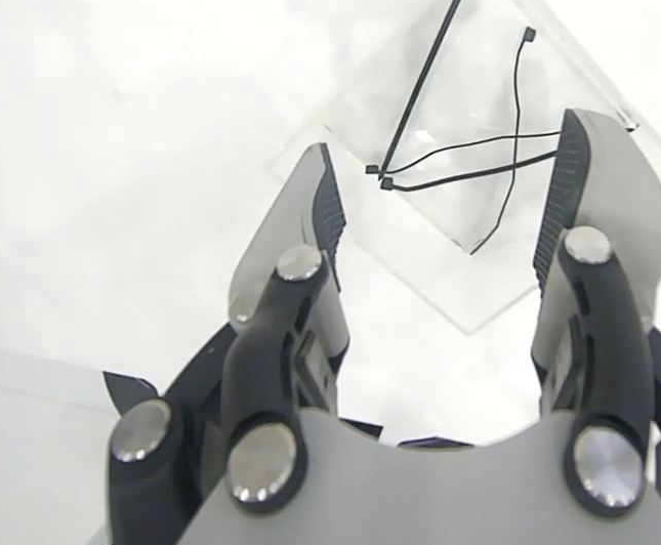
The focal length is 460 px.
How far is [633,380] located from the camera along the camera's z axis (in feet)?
0.214

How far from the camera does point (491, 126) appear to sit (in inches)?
6.26

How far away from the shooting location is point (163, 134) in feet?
0.640

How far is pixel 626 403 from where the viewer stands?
6.4cm

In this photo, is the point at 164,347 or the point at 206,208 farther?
the point at 164,347

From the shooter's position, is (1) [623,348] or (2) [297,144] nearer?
(1) [623,348]

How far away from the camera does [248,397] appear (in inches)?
3.06

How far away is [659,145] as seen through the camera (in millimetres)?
147

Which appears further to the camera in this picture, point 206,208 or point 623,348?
point 206,208

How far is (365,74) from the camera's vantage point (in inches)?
6.22

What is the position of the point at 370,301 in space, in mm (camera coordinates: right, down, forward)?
(21, 12, 230)

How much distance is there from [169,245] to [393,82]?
0.422ft

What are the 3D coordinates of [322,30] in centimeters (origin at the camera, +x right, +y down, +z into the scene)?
(-0.4, -8.5, 15.1)

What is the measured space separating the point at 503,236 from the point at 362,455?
0.144 meters

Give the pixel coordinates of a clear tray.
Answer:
[453,279]

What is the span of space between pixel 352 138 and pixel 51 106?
0.385 ft

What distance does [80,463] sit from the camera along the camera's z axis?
1731mm

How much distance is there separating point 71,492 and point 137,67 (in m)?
1.901
